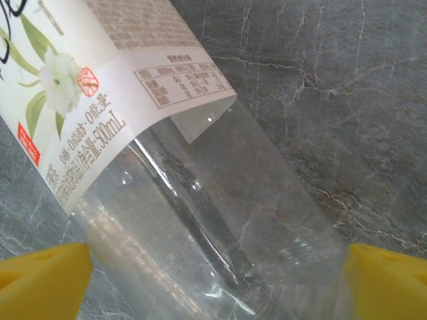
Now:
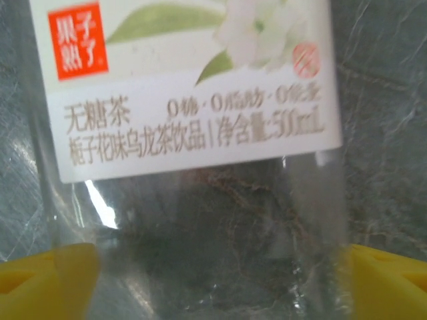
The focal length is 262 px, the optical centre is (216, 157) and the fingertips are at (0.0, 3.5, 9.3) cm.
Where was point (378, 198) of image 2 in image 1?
[288, 160]
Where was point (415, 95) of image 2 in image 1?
[303, 70]
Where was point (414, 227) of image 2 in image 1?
[323, 180]
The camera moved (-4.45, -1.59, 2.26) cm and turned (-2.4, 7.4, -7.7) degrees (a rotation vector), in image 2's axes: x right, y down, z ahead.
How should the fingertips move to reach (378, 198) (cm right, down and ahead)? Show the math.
Same point in image 1: (288, 160)
Lens distortion: small
Without the rotation = (288, 160) rotated by (2.4, -7.4, 7.7) degrees = (252, 156)
Parallax in x = 252 - 378 = -126 px
Pixels from centre = 252 - 216 = 36 px
Depth = (focal length · move right - pixels from centre · move ahead) / parallax = (262 · (-4.45) - 36 · 2.26) / (-126) = (-1165.9 - 81.36) / (-126) = -1247.26 / (-126) = 9.9 cm
Right of the camera = (x - centre x) · depth / focal length = (378 - 216) · 9.9 / 262 = 6.1 cm
Down from the camera = (y - centre y) · depth / focal length = (198 - 157) · 9.9 / 262 = 1.5 cm
From the fingertips = (right, down, depth) - fingertips = (6.1, 1.5, 9.9) - (0.0, 3.5, 9.3) = (6.1, -2.0, 0.6) cm
Between the fingers? no
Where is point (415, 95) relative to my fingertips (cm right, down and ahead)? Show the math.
Same point in image 1: (303, 70)
Lens distortion: small
Without the rotation = (303, 70) rotated by (2.4, -7.4, 7.7) degrees = (279, 71)
Parallax in x = 279 - 415 = -136 px
Pixels from centre = 279 - 216 = 63 px
Depth = (focal length · move right - pixels from centre · move ahead) / parallax = (262 · (-4.45) - 63 · 2.26) / (-136) = (-1165.9 - 142.38) / (-136) = -1308.28 / (-136) = 9.6 cm
Right of the camera ≈ 7.5 cm
Down from the camera ≈ -2.3 cm
From the fingertips = (right, down, depth) - fingertips = (7.5, -2.3, 9.6) - (0.0, 3.5, 9.3) = (7.5, -5.8, 0.3) cm
Between the fingers? no
